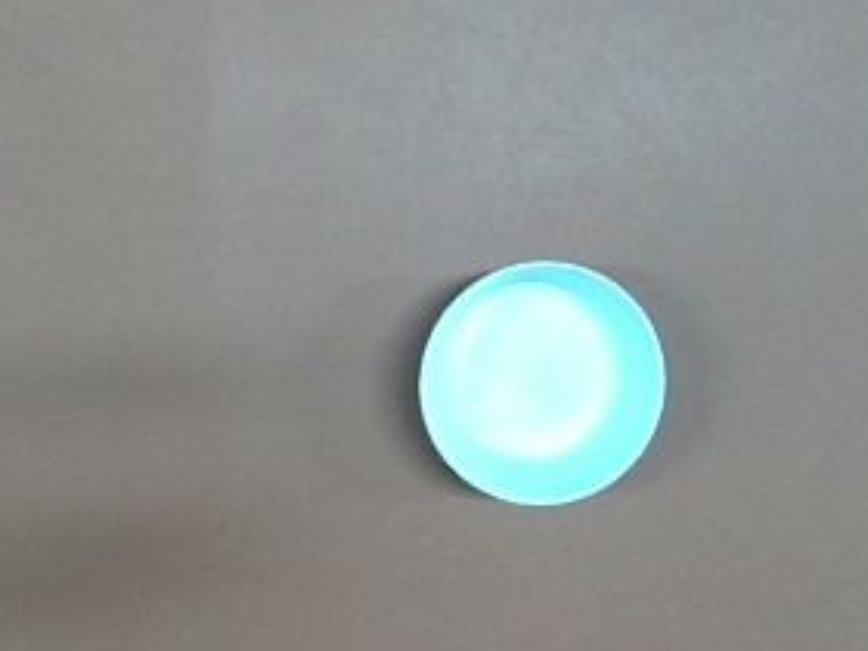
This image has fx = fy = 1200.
Query: What does the blue bowl near <544, 385> measure across?
Result: approx. 13 centimeters
Query: Where along the depth axis is the blue bowl near <544, 385>, counting from the camera?
Result: approx. 62 centimeters
